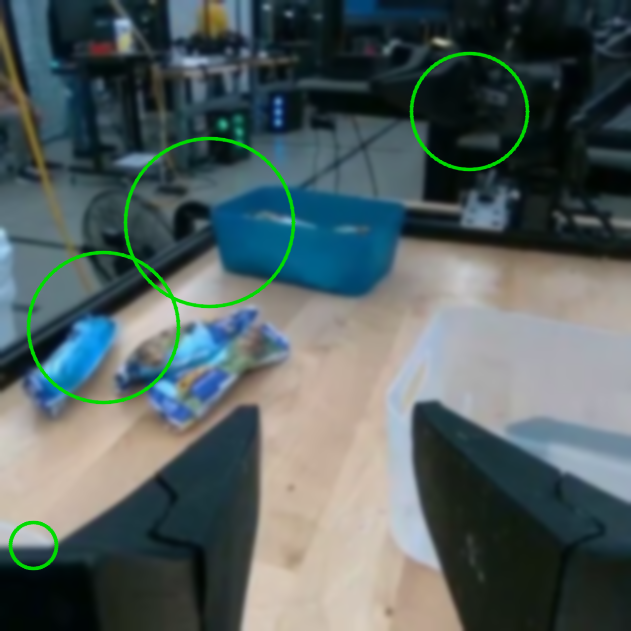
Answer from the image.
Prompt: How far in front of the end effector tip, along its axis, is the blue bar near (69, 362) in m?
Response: To be level with the blue bar near (69, 362), the gripper must still advance 0.280m.

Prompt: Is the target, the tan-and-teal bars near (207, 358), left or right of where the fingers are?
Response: To center on the tan-and-teal bars near (207, 358), the arm must translate left.

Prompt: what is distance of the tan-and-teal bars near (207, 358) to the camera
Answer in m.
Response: The depth of the tan-and-teal bars near (207, 358) is 0.425m.

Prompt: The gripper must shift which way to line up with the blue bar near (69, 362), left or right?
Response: From the hand's current position, the blue bar near (69, 362) is to the left.

